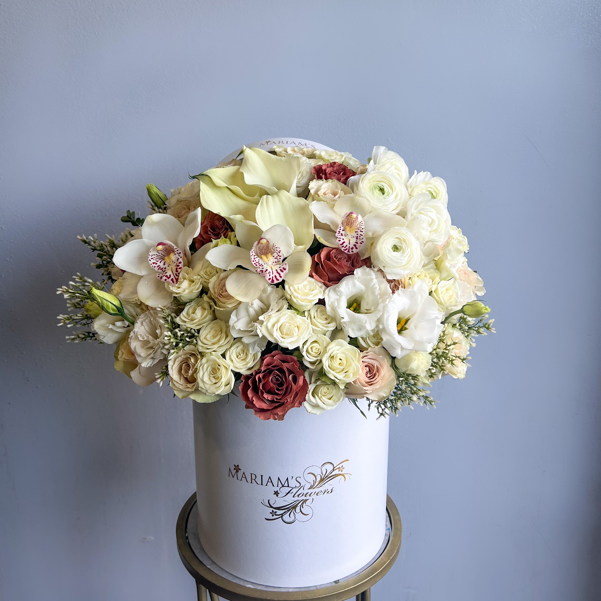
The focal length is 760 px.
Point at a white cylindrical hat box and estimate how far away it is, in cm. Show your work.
Position in the image: (291, 490)
Edge pixels: (197, 470), (384, 512)
Size in the image = sqrt((384 - 197)^2 + (512 - 470)^2) = 192 px
True size: about 20.6 cm
Distance = focal length * true size / size in the image = 760 * 20.6 / 192 = 81.5 cm
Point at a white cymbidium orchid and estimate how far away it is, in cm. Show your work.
Position in the image: (261, 259)
Edge pixels: (192, 259), (307, 254)
Size in the image = sqrt((307 - 192)^2 + (259 - 254)^2) = 115 px
True size: about 11.1 cm
Distance = focal length * true size / size in the image = 760 * 11.1 / 115 = 73.4 cm
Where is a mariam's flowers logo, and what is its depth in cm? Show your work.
Position in the image: (295, 489)
Edge pixels: (228, 476), (349, 476)
Size in the image = 349 - 228 = 121 px
True size: about 12.8 cm
Distance = focal length * true size / size in the image = 760 * 12.8 / 121 = 80.4 cm
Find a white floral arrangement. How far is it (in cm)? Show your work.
Position in the image: (289, 283)
Edge pixels: (60, 293), (481, 280)
Size in the image = sqrt((481 - 60)^2 + (293 - 280)^2) = 421 px
True size: about 41.8 cm
Distance = focal length * true size / size in the image = 760 * 41.8 / 421 = 75.5 cm
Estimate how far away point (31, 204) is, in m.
1.053
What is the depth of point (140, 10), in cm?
102.0
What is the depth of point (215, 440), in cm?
82.2
